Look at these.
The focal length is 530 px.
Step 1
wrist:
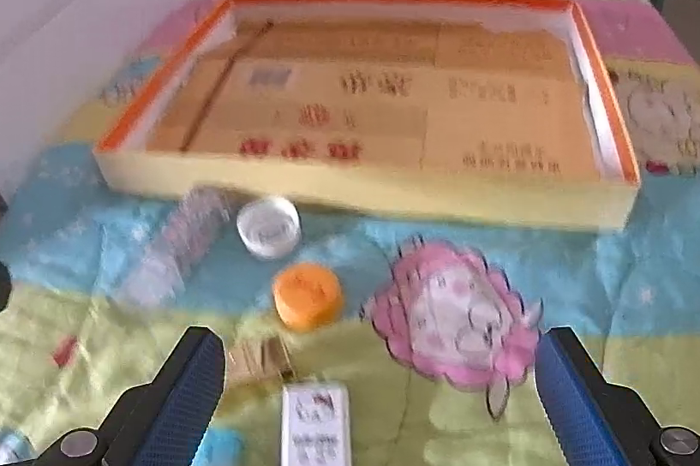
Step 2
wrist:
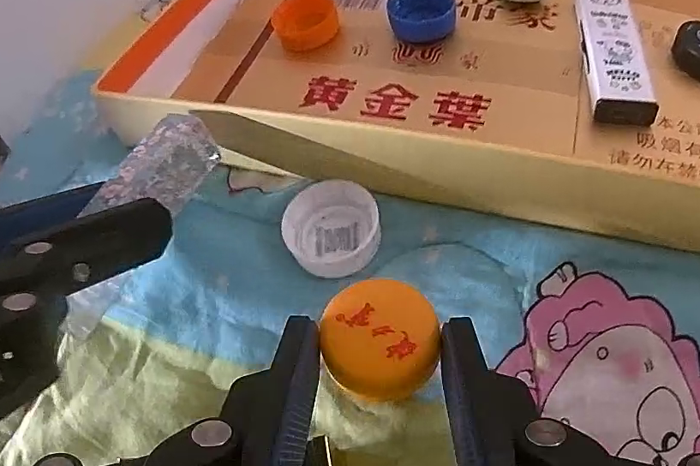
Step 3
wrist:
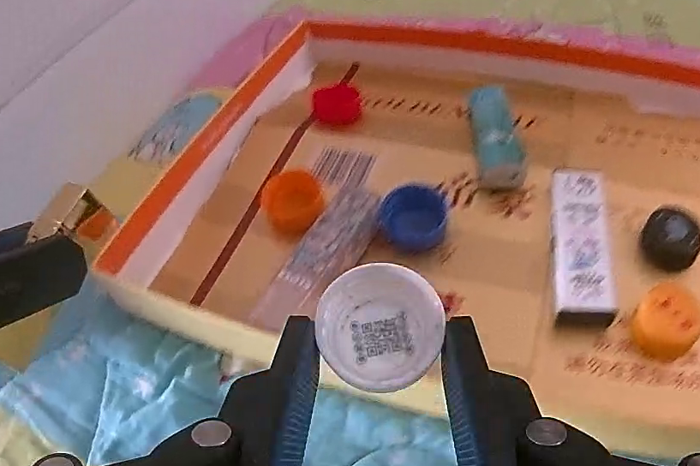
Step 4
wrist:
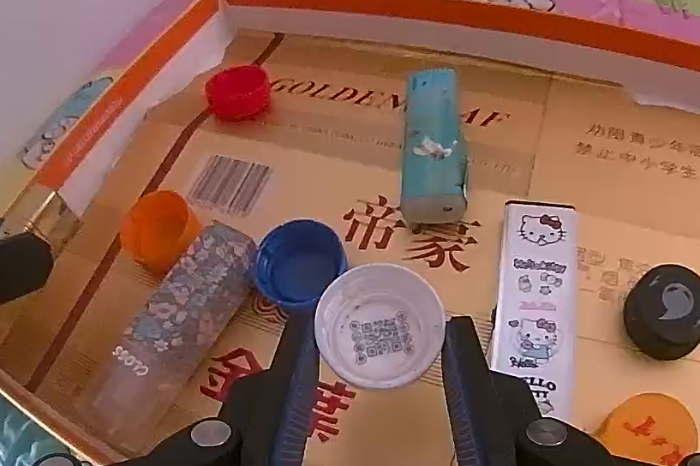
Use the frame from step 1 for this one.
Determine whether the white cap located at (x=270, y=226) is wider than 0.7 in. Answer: yep
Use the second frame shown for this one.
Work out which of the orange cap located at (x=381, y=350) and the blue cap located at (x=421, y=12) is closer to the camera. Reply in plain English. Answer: The orange cap.
